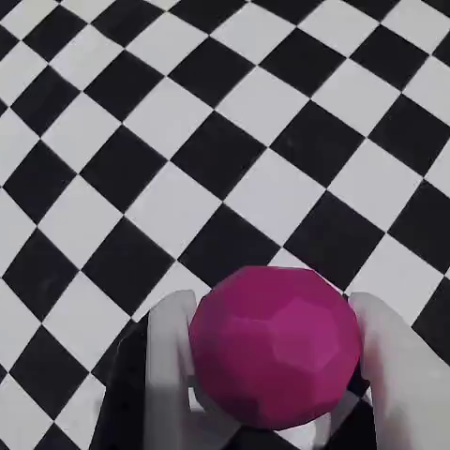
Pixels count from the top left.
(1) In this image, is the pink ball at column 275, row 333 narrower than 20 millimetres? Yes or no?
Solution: No
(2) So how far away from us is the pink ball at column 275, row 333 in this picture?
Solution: Somewhere near 10 centimetres.
